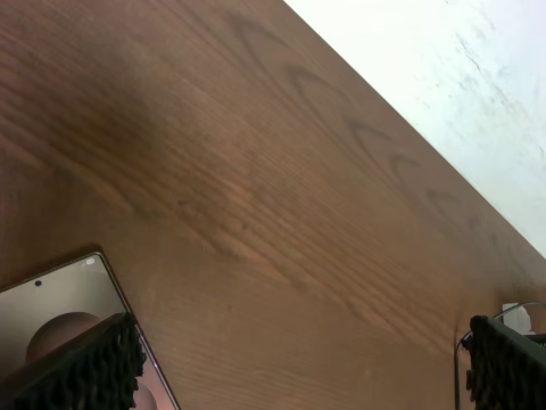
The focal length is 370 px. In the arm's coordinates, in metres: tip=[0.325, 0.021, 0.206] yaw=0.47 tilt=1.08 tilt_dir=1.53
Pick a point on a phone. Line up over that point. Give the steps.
Phone: at (17, 324)
Going straight down, the gripper lands at: (89, 352)
Gap right in the image: about -0.043 m
Gap up in the image: about 0.014 m
Image right, in the arm's axes = (cos(yaw), sin(yaw)) = (cos(0.47), sin(0.47)) = (0.892, 0.453)
Image up, in the arm's axes = (-sin(yaw), cos(yaw)) = (-0.453, 0.892)
Move = gap right * image right + gap up * image up = -0.043 * (0.892, 0.453) + 0.014 * (-0.453, 0.892) = (-0.045, -0.007) m
Target = tip + move = (0.325, 0.021) + (-0.045, -0.007) = (0.280, 0.014) m
Distance to move = sqrt((-0.045)^2 + (-0.007)^2) = 0.046 m
Lined up already (within 0.02 m)? 0.046 >= 0.02, so no
